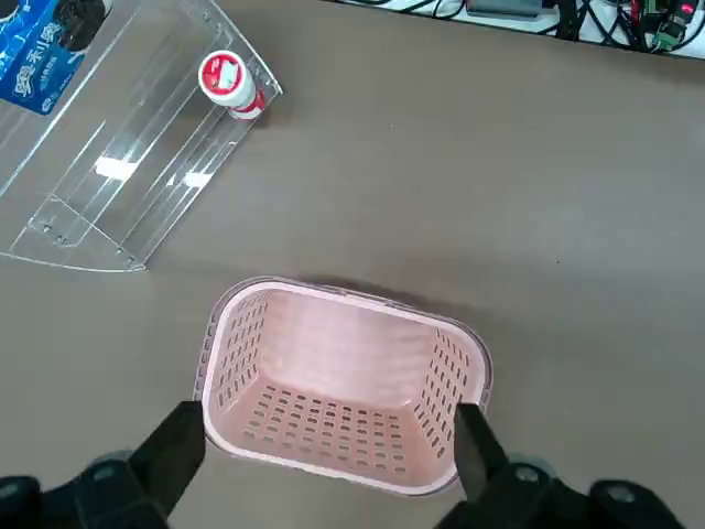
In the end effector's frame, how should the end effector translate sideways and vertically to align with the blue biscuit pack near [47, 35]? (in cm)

left by 24.0 / up by 21.3

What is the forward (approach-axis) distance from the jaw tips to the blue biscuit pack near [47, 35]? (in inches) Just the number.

8.2

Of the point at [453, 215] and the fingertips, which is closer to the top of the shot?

the point at [453, 215]

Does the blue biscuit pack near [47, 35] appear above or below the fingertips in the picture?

above

